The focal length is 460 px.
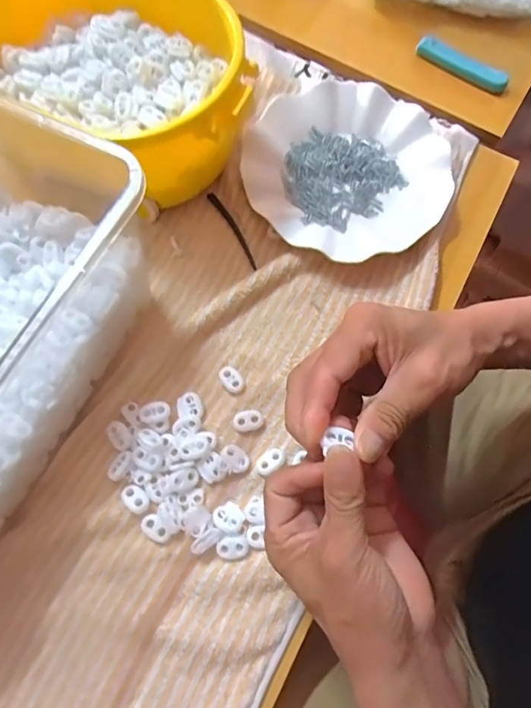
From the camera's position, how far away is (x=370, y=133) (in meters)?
0.436

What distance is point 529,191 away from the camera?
3.864 ft

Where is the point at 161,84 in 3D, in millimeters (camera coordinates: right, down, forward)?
(-83, -216, 375)

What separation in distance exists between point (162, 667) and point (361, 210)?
382 millimetres

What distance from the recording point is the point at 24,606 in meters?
0.315

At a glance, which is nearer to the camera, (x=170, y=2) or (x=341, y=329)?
(x=341, y=329)

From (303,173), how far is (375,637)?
0.363m

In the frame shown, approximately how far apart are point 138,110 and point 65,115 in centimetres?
6.3

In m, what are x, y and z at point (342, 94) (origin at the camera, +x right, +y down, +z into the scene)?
(0.074, -0.247, 0.437)

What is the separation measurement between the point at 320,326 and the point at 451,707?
25.9cm

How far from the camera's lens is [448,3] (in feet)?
1.598

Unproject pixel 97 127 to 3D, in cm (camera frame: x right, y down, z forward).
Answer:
(-13.1, -17.8, 36.9)

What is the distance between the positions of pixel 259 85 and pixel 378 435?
384mm

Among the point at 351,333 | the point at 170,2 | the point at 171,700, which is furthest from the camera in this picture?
the point at 170,2

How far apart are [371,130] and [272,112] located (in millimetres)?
96

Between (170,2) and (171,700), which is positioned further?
(170,2)

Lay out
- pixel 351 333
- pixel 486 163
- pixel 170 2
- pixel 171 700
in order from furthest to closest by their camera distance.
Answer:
pixel 486 163 → pixel 170 2 → pixel 171 700 → pixel 351 333

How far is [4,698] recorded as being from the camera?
295mm

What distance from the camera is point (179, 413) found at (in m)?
0.350

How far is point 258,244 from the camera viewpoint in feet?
1.330

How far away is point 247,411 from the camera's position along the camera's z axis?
0.351 metres

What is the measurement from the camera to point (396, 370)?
257 millimetres

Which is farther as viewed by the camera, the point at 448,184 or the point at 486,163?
the point at 486,163
